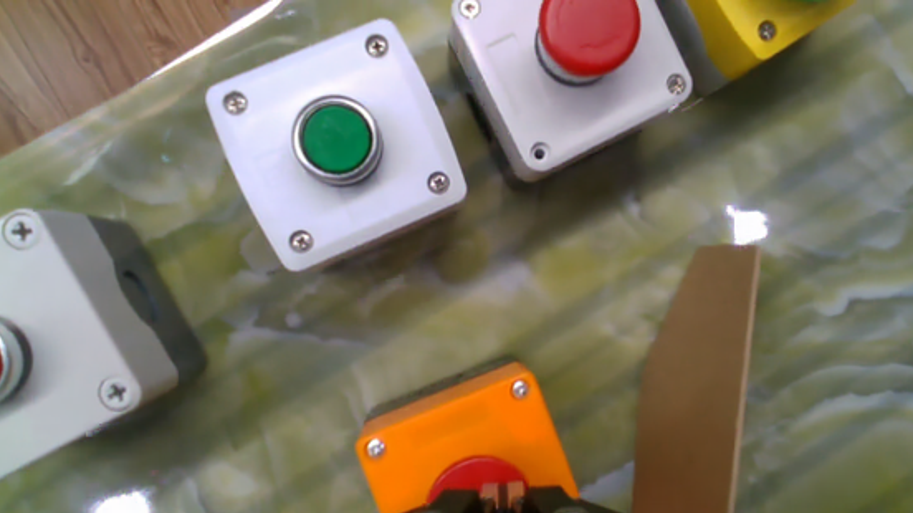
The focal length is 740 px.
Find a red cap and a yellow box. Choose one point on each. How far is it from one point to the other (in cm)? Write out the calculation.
Red cap: pixel (587, 38), depth ~ 24.8 cm
Yellow box: pixel (755, 25), depth ~ 28.7 cm
Offset across the image ~ 7.0 cm
Depth offset = 28.7 - 24.8 = 3.9 cm
Total distance = sqrt(offset across the image**2 + depth offset**2) = sqrt(7.0**2 + 3.9**2) = 8.0 cm
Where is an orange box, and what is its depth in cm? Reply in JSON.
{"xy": [452, 434], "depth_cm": 28.0}
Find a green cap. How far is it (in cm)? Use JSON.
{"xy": [338, 141], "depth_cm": 25.0}
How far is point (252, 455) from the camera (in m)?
0.33
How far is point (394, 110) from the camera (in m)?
0.26
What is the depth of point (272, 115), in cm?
25.8
